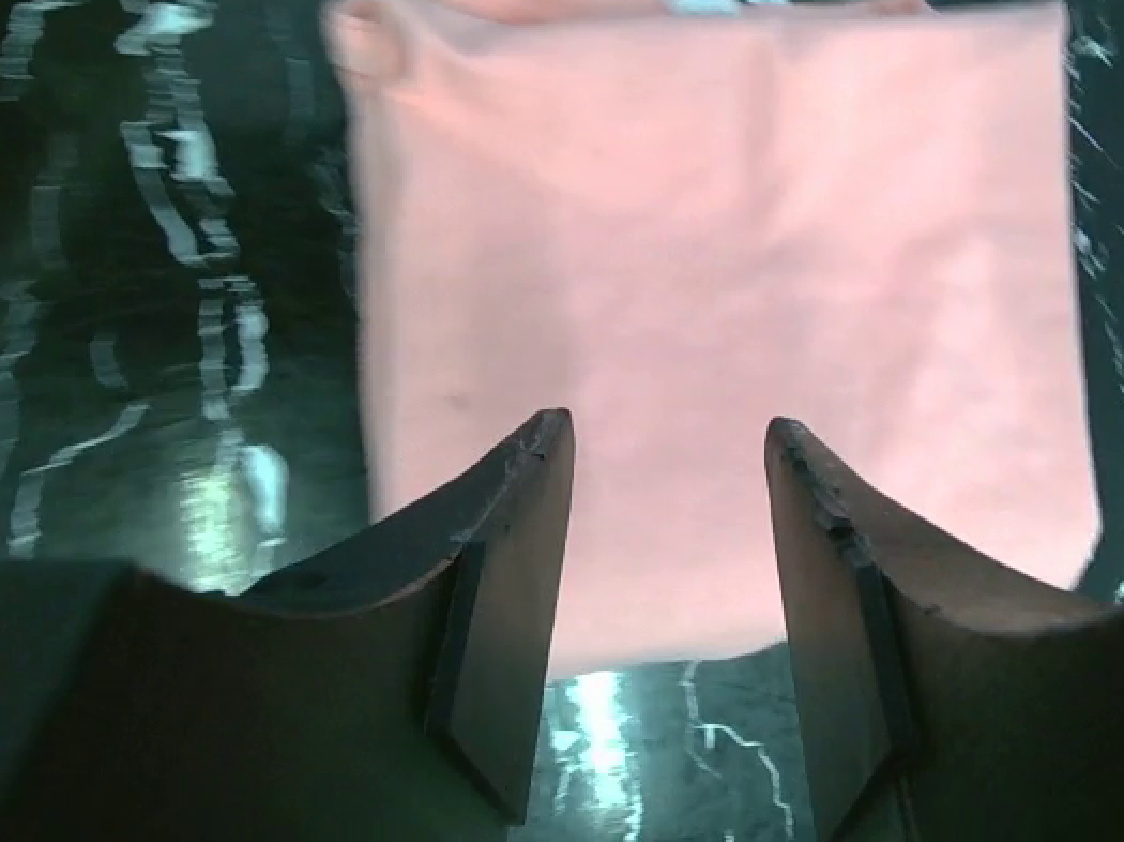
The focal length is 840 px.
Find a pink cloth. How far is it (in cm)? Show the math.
Location: (660, 221)
Endpoints: (695, 15), (755, 648)
Size in the image = √((755 - 695)² + (648 - 15)²) = 636 px
Real size ≈ 19.0 cm
Depth = focal length × real size / size in the image = 840 × 19.0 / 636 = 25.1 cm
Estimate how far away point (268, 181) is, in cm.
25.2
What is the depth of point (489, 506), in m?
0.100
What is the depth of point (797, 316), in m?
0.269
